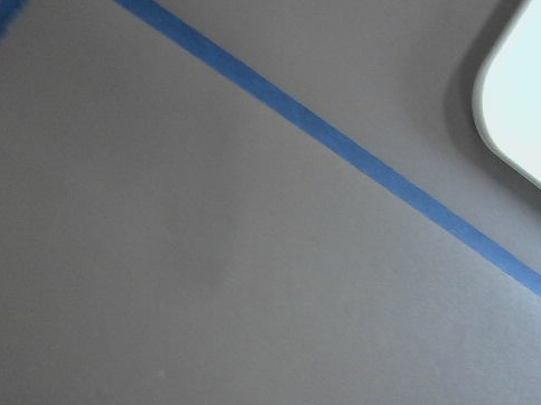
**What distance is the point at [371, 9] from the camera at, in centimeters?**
About 23.9 centimeters.

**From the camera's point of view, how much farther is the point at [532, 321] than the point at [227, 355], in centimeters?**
About 4.1 centimeters.

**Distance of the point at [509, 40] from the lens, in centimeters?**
About 25.4 centimeters.

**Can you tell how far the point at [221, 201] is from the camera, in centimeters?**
About 23.1 centimeters.

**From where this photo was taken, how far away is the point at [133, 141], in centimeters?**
About 21.9 centimeters.

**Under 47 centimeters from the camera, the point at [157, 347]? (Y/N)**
Y.

